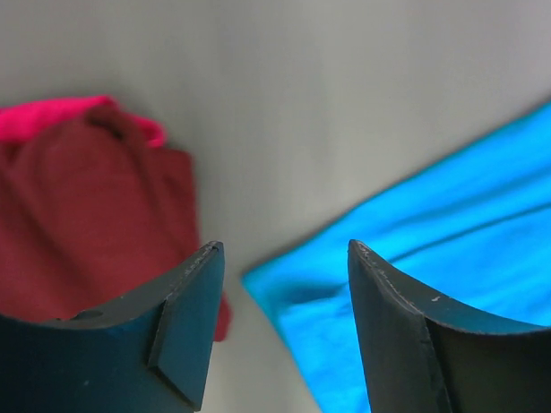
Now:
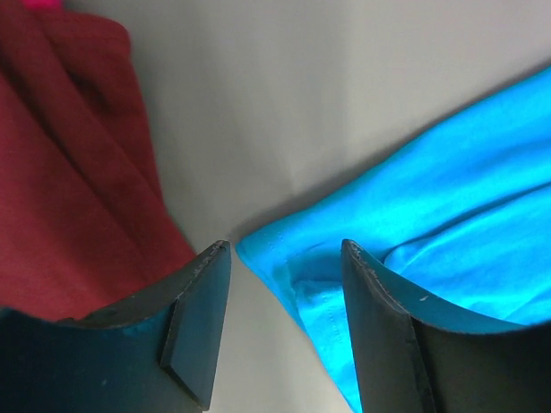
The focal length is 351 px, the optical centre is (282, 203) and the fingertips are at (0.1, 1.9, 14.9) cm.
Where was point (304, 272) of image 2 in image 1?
[284, 296]
